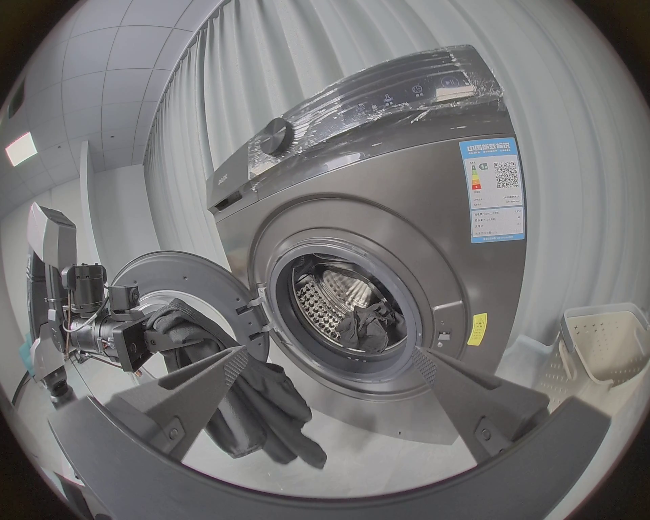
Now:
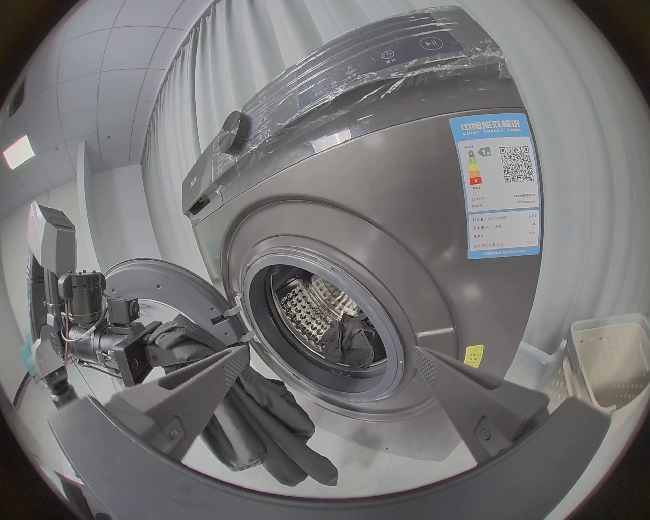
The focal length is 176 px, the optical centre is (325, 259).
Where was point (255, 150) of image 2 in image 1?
[300, 154]
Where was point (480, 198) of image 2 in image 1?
[479, 199]
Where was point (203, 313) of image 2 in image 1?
[229, 303]
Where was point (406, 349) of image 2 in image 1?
[423, 322]
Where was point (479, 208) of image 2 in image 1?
[479, 206]
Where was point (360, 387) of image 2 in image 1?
[375, 369]
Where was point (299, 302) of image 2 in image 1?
[311, 296]
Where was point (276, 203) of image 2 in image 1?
[315, 200]
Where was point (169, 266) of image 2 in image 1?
[195, 258]
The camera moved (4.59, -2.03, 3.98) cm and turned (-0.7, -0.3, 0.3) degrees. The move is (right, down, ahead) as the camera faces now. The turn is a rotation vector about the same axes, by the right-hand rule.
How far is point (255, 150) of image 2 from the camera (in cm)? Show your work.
Match in image 1: (300, 154)
Lens distortion: too large to triangulate
Estimated depth: about 17.7 cm
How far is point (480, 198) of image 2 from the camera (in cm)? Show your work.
Match in image 1: (479, 199)
Lens distortion: too large to triangulate
Estimated depth: about 9.9 cm
